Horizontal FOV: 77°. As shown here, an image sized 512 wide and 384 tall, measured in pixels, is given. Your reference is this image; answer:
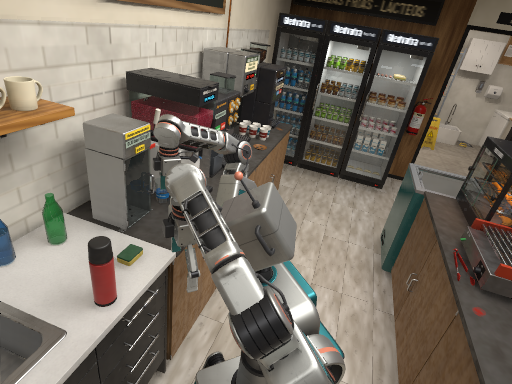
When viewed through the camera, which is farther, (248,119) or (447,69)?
(447,69)

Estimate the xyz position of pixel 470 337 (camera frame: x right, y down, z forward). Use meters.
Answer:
(0.850, 0.576, 1.275)

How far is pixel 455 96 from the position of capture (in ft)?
23.412

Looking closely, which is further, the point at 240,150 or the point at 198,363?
the point at 198,363

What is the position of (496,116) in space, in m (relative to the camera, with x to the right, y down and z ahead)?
(5.105, -1.602, 6.831)

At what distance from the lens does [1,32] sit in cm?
109.4

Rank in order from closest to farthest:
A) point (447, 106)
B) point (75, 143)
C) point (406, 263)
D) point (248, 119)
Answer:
point (75, 143) < point (406, 263) < point (248, 119) < point (447, 106)

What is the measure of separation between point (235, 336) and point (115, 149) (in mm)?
1074

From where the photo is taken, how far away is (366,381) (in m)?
2.006

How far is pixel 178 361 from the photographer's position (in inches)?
76.58

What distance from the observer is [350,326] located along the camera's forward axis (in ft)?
7.744

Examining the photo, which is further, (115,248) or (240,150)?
(115,248)

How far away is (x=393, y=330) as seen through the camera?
2.385m

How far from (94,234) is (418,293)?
1.898 meters

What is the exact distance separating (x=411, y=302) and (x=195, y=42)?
91.14 inches

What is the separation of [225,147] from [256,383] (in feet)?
2.877

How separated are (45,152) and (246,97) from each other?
2.009 meters

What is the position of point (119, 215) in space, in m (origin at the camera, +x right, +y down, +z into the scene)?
(-0.643, 0.111, 1.517)

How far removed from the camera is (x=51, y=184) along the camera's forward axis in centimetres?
146.2

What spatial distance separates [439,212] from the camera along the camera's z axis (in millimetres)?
2181

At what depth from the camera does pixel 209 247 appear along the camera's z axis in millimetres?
619

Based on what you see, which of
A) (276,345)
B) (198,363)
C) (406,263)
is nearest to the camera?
(276,345)

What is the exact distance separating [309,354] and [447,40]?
4664 millimetres
